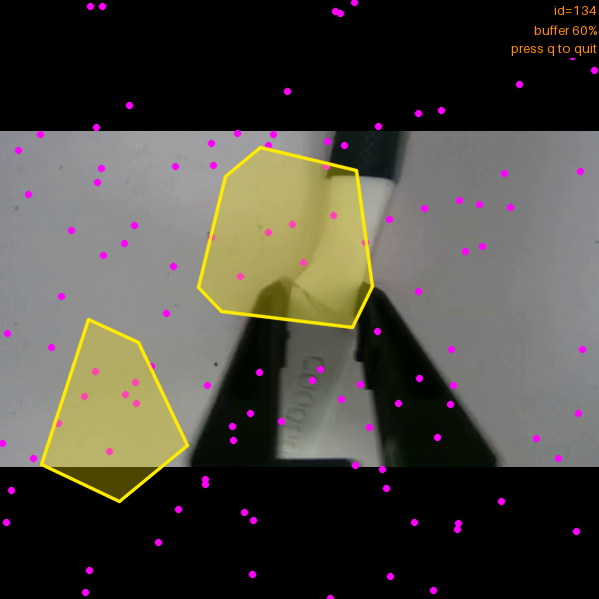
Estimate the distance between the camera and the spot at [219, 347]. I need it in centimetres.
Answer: 13.9 centimeters
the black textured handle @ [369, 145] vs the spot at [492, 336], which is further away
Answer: the spot at [492, 336]
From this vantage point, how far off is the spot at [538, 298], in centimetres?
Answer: 13.8 centimeters
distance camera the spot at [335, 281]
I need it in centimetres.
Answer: 12.6 centimeters
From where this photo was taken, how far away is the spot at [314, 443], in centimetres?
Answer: 14.6 centimeters
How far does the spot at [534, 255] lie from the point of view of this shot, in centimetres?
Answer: 13.3 centimeters
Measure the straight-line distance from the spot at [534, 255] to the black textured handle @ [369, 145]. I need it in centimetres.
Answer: 7.8 centimeters
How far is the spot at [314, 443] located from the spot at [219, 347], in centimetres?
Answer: 5.7 centimeters
